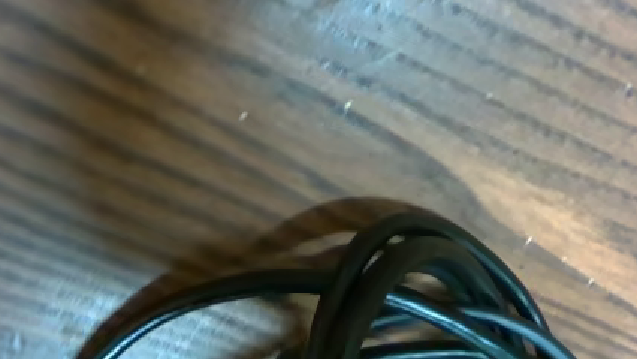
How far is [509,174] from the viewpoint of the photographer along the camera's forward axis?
0.104m

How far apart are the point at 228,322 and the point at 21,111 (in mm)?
55

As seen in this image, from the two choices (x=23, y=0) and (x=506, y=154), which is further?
(x=506, y=154)

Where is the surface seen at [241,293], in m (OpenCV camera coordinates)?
(-0.015, 0.023, 0.097)

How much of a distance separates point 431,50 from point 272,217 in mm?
44

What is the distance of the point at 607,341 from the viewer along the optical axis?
127 mm

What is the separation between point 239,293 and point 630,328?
10.6cm

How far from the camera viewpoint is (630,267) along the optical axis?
12.0 cm

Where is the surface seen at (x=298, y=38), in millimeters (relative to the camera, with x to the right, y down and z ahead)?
(-3, -25, 86)

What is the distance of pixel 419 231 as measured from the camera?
10.1 cm

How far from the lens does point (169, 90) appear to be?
0.084 m

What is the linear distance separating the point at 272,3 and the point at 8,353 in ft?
0.276

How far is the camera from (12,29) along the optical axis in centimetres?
7.7

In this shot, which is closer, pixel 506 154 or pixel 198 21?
pixel 198 21

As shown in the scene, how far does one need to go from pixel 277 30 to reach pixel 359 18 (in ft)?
0.048

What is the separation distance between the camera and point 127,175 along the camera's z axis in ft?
0.287

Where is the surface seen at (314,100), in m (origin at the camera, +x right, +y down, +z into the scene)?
(-0.001, -0.014, 0.090)

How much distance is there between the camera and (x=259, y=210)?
95 mm

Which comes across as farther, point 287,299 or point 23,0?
point 287,299

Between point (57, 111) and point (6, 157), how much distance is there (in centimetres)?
1.2

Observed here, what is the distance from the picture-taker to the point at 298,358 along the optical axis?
8.7 centimetres
